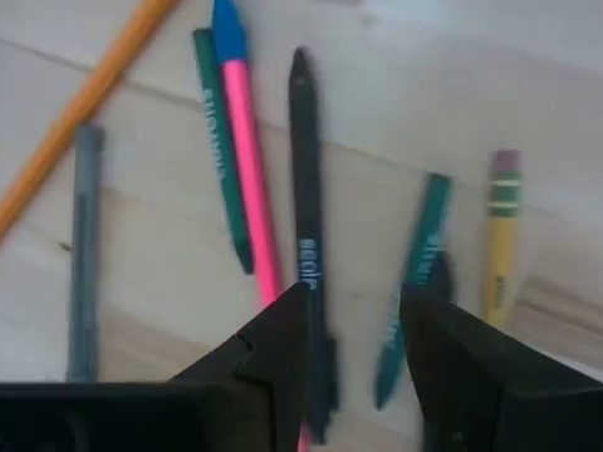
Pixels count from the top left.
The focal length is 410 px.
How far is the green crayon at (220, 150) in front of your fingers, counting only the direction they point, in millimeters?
roughly 52 millimeters
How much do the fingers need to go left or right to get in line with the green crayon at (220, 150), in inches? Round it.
2 inches to the left
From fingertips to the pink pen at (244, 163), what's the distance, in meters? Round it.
roughly 0.07 meters
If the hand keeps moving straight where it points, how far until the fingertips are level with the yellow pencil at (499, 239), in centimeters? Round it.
roughly 3 centimeters
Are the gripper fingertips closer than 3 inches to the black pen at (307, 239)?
yes
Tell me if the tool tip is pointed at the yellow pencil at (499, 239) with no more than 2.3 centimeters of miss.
no
